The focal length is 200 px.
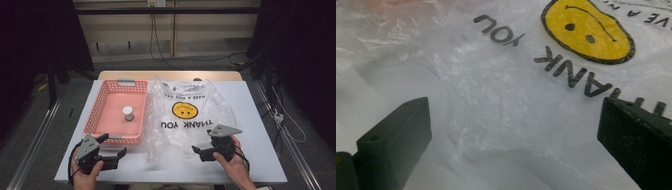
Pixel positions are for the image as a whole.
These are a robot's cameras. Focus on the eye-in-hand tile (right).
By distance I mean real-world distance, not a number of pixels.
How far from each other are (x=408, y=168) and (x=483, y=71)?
0.141m

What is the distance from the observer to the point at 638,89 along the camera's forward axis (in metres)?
0.190

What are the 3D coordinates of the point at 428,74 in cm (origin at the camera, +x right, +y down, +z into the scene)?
(-7.9, -2.1, 20.4)

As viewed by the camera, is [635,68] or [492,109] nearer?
[492,109]

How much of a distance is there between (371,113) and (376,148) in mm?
147

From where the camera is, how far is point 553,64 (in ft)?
0.679

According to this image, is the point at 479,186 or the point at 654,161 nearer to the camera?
the point at 654,161

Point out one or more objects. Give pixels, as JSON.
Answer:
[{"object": "clear plastic bag", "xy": [508, 88]}]

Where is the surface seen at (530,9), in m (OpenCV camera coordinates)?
(0.035, -0.112, 0.260)

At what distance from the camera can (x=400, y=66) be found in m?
0.211

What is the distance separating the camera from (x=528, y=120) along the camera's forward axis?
0.171 meters

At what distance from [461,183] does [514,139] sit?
0.052 meters

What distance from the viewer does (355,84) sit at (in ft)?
0.647

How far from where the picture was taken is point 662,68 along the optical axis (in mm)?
207

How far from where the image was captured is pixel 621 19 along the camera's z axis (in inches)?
9.92

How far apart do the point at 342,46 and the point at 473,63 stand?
6.49 inches

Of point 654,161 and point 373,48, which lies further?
point 373,48

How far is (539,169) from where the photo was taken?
14.9cm
